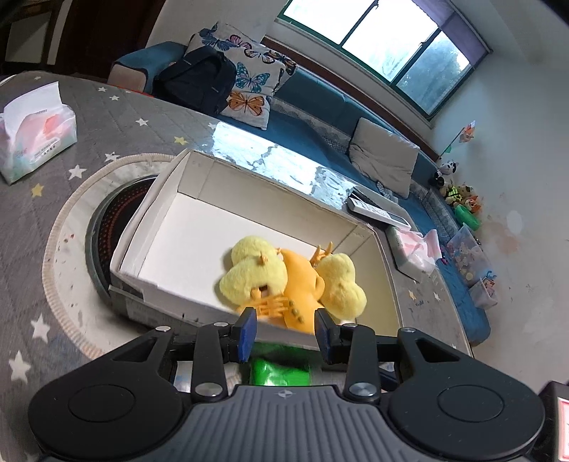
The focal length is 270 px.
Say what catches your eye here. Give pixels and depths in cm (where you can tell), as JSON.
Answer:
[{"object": "backpack", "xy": [199, 78], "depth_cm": 103.8}, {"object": "white cardboard box", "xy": [248, 175], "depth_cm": 30.6}, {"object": "green packet", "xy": [279, 371], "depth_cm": 21.7}, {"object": "round dark appliance", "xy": [103, 227], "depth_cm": 23.5}, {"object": "orange toy", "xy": [302, 281], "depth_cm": 27.3}, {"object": "tissue pack", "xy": [36, 132]}]

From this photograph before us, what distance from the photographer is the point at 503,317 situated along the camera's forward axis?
144.9 cm

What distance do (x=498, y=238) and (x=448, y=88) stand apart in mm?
1921

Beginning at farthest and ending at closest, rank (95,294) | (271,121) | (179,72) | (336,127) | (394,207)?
(336,127) → (271,121) → (179,72) → (394,207) → (95,294)

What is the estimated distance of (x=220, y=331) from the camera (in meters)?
0.10

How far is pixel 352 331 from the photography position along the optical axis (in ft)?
0.33

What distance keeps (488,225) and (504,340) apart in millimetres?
955

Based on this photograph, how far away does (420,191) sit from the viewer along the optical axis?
2.18 metres

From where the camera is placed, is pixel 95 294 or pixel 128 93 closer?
pixel 95 294

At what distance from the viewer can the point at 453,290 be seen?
4.575 feet

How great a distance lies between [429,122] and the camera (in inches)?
99.13

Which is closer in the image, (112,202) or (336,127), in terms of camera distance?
(112,202)

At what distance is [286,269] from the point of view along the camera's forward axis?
0.26 m

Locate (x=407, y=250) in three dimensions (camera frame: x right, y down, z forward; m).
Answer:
(0.243, 0.000, 0.492)

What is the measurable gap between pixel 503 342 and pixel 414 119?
237.9 cm

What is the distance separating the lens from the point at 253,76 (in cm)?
128.6

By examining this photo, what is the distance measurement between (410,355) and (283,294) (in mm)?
198

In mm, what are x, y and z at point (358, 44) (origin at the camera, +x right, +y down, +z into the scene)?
(717, -2050, 1970)
